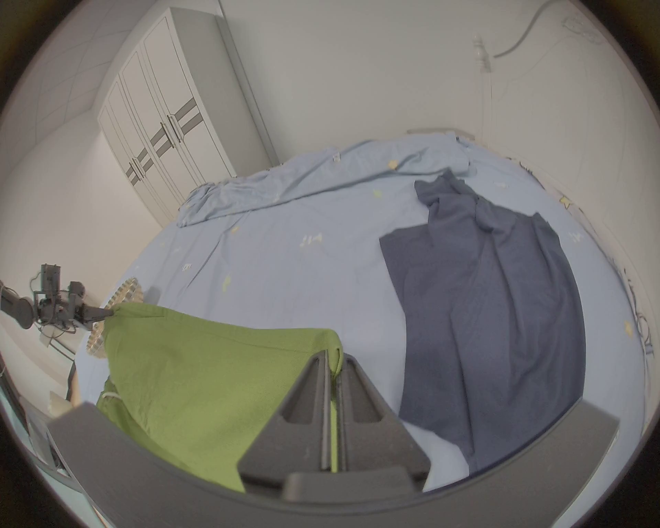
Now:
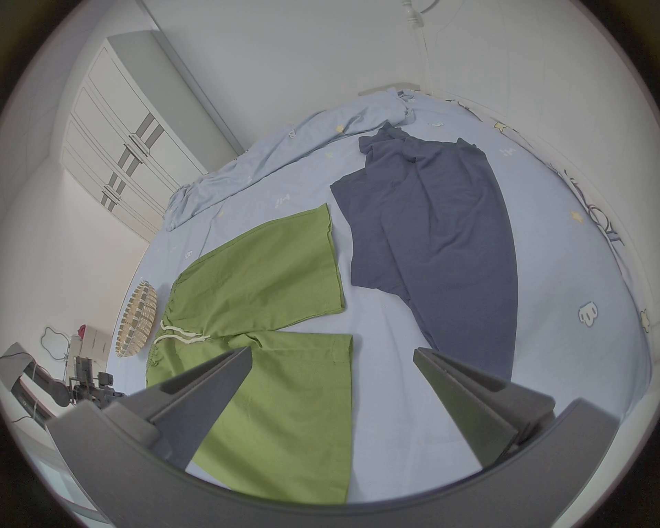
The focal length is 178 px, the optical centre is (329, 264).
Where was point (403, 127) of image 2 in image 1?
[466, 180]
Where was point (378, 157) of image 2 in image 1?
[446, 215]
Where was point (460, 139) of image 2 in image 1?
[537, 214]
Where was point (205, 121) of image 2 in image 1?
[247, 123]
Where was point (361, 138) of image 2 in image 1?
[418, 183]
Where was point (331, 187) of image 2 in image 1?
[380, 241]
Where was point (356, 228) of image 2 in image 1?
[414, 321]
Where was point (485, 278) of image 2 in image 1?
[553, 424]
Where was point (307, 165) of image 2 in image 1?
[349, 200]
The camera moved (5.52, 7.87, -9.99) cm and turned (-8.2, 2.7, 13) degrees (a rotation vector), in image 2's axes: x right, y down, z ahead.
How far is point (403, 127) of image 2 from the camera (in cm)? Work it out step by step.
In image 1: (466, 180)
Lens distortion: too large to triangulate
Depth by eye ≈ 48.0 cm
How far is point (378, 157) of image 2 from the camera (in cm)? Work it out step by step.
In image 1: (446, 215)
Lens distortion: too large to triangulate
Depth by eye ≈ 37.8 cm
